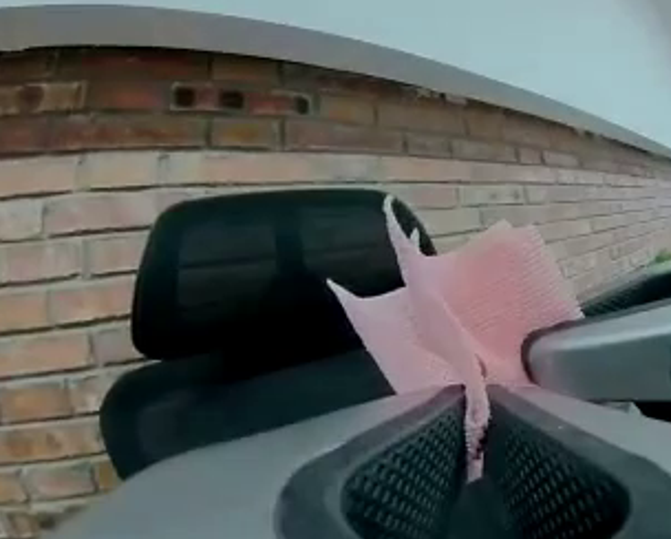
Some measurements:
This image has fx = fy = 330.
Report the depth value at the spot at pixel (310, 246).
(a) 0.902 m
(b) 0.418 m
b

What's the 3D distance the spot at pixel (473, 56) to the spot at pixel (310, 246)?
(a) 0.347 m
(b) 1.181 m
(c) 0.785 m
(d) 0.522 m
d

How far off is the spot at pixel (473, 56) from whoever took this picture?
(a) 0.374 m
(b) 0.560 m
b

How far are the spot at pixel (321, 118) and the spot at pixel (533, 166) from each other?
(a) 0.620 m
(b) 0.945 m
a

